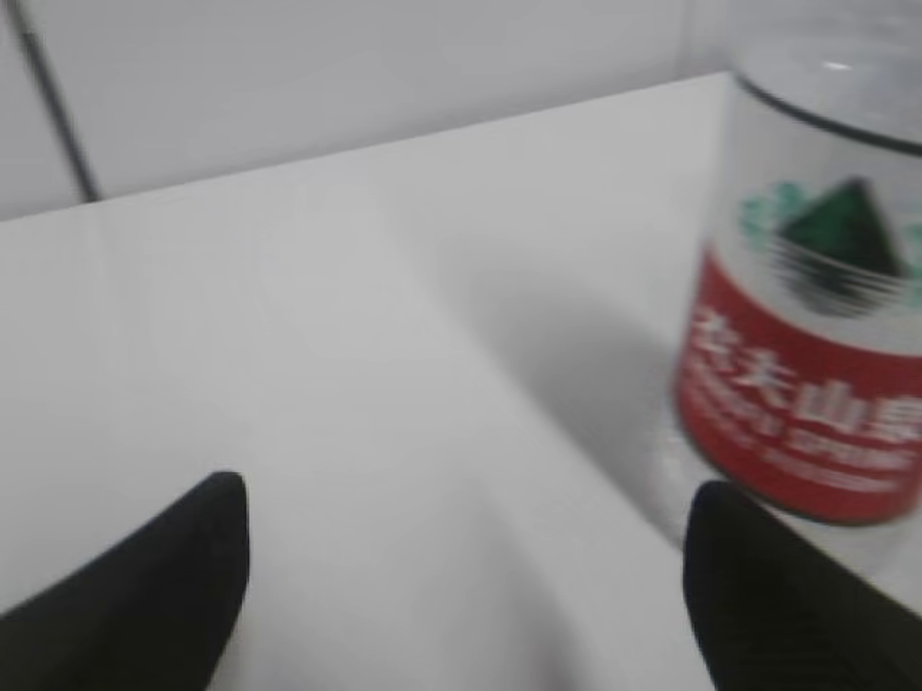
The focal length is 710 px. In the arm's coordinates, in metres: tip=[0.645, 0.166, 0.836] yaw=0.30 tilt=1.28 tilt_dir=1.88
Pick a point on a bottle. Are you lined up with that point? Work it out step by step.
Bottle: pixel (821, 331)
Going straight down, the gripper lands at: (475, 684)
Error right in the image ≈ 0.063 m
Error up in the image ≈ 0.025 m
Image right, in the arm's axes = (cos(yaw), sin(yaw)) = (cos(0.30), sin(0.30)) = (0.955, 0.296)
Image up, in the arm's axes = (-sin(yaw), cos(yaw)) = (-0.296, 0.955)
Move = error right * image right + error up * image up = 0.063 * (0.955, 0.296) + 0.025 * (-0.296, 0.955) = (0.053, 0.043) m
Target = tip + move = (0.645, 0.166) + (0.053, 0.043) = (0.698, 0.209) m
Length of the move = sqrt(0.053^2 + 0.043^2) = 0.068 m
Lined up (within 0.02 m)? 0.068 >= 0.02, so no
